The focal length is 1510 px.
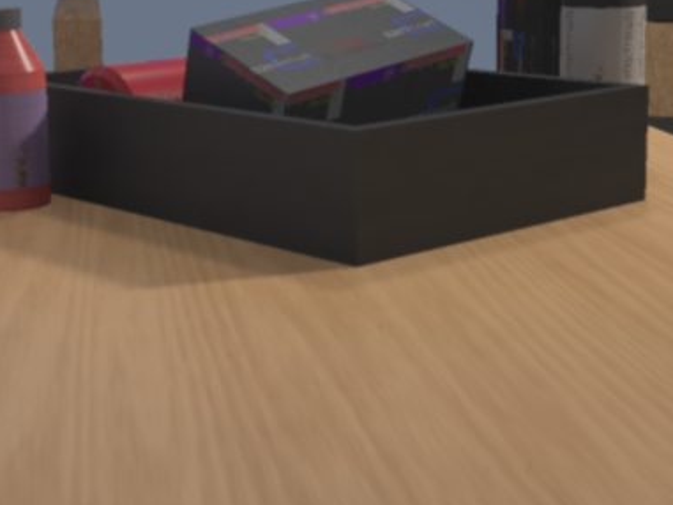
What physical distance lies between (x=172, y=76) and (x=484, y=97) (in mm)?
219

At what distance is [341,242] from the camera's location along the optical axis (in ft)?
2.71

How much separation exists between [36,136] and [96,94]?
48 millimetres

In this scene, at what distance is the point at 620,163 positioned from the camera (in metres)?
0.97

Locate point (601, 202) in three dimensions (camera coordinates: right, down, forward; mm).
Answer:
(166, -32, 963)

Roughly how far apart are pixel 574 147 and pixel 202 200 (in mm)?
230

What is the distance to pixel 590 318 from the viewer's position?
722 millimetres

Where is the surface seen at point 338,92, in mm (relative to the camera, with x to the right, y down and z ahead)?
(1, -100, 945)

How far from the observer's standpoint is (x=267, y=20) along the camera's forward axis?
0.99 meters

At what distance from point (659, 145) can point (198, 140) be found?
0.45 meters

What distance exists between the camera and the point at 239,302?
753 millimetres

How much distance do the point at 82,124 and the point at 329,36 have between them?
0.570ft

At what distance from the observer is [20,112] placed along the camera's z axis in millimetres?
966

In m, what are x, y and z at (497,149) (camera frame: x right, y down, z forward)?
(0.093, -0.060, 0.886)

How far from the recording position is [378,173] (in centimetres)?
82.2

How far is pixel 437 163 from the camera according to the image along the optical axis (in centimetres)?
85.3

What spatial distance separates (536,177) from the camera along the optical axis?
915 mm
